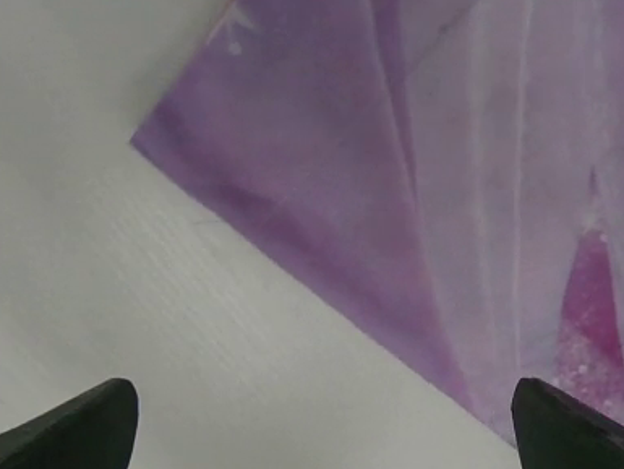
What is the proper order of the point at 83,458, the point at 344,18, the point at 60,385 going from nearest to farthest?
the point at 83,458 → the point at 344,18 → the point at 60,385

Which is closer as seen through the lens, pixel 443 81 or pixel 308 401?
pixel 443 81

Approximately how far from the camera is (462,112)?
17.4 centimetres

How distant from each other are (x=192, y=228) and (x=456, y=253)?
3.22 inches

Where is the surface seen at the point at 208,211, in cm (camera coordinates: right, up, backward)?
(-3.1, 0.7, -19.7)

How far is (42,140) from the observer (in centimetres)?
19.5

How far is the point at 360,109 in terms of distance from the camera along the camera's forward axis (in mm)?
178

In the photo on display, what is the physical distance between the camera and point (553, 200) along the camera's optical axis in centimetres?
18.0

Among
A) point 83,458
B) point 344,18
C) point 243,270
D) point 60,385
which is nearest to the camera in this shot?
point 83,458

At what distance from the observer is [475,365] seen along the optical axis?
8.14 inches

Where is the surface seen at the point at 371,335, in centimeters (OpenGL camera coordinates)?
(2.0, -3.3, -20.7)

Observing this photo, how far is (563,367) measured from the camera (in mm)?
202

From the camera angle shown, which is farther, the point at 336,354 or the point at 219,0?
the point at 336,354

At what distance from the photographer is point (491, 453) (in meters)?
0.221

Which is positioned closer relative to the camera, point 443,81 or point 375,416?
point 443,81

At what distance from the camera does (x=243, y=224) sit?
0.197m

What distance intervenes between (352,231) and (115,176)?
73mm

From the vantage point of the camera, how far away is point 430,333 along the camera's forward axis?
0.204 metres

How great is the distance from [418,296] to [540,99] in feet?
0.223

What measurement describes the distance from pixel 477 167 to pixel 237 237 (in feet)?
0.246

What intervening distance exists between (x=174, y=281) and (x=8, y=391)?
9.0 cm

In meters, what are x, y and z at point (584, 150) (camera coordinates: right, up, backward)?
(0.075, 0.023, -0.173)

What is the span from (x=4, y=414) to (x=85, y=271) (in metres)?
0.081
